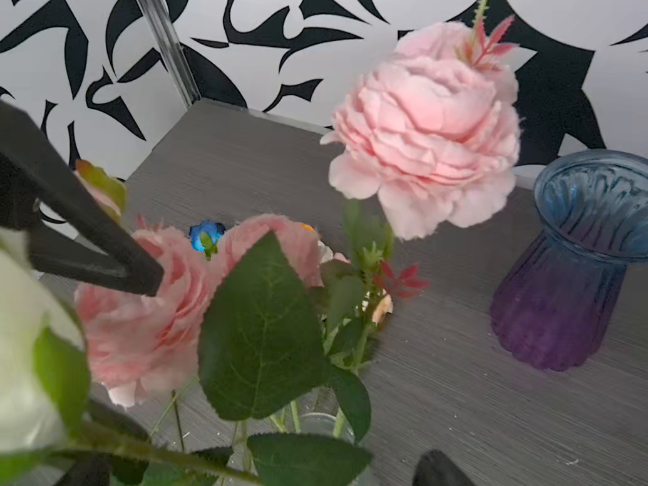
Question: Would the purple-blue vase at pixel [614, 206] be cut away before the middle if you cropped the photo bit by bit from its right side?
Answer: yes

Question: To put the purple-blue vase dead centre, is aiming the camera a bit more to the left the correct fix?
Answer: no

